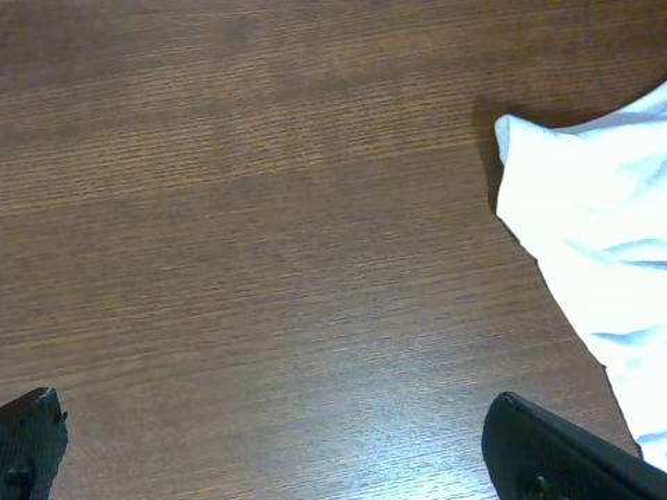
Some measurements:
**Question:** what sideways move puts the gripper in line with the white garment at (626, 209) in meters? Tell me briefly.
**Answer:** Just about 0.216 metres right.

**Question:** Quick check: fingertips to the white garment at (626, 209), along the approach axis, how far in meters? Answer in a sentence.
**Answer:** That'd be 0.190 metres.

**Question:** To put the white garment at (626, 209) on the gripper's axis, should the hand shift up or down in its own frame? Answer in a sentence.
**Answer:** Shift down.

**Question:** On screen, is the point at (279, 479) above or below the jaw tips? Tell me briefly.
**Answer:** In the picture, the point at (279, 479) is below the jaw tips.

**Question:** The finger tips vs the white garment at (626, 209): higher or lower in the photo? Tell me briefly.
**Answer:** In the photo, the finger tips appear lower than the white garment at (626, 209).

